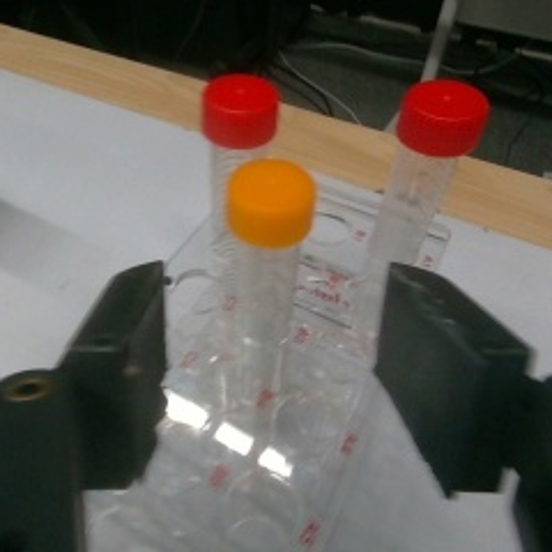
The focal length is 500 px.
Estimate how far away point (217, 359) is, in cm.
14.4
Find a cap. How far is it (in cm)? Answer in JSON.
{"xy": [270, 196], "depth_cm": 11.1}
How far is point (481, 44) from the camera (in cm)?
177.9
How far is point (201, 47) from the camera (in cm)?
148.8
